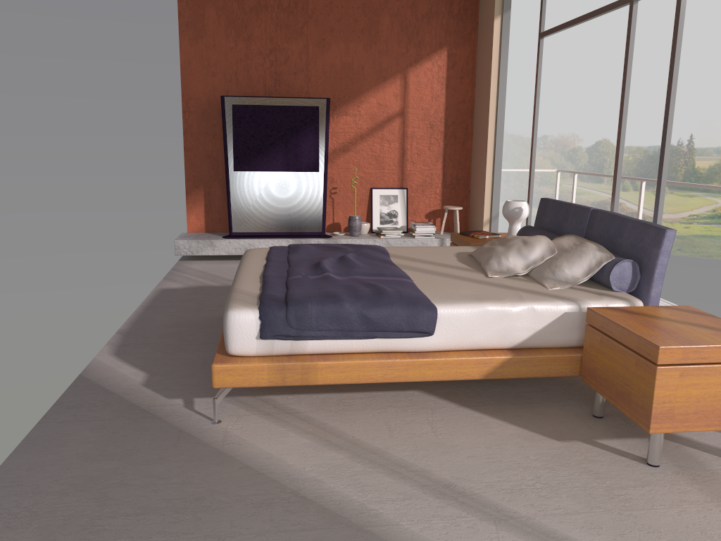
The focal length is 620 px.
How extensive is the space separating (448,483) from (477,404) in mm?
839

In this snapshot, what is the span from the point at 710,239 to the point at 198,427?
22.0m

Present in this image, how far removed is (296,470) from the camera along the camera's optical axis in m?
2.65

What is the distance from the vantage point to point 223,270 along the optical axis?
6.69m

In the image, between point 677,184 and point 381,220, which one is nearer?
point 677,184

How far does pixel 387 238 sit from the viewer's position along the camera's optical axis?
7.30 metres

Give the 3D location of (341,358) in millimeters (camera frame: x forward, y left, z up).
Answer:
(3119, 97, -441)

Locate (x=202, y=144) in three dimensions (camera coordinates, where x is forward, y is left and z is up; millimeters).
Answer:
(7348, 1860, 1479)

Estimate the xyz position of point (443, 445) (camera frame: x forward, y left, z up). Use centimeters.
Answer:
(289, -38, -81)

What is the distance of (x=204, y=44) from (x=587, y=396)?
5783 mm

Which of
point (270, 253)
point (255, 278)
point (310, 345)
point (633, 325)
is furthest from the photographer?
point (270, 253)

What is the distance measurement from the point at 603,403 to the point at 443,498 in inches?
46.5

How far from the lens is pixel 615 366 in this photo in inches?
114

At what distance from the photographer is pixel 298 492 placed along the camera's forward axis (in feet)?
8.16

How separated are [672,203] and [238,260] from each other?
1879cm

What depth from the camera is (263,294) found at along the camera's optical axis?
3.24 m

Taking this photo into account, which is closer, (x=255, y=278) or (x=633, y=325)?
(x=633, y=325)

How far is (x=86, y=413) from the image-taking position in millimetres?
3178

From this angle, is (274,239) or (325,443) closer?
(325,443)

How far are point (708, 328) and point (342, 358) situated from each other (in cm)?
170

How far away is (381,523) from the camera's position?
90.2 inches

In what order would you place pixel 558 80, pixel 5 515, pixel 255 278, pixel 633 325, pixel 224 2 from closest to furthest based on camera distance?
pixel 5 515
pixel 633 325
pixel 255 278
pixel 224 2
pixel 558 80

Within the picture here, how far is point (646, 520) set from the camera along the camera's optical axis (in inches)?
91.9
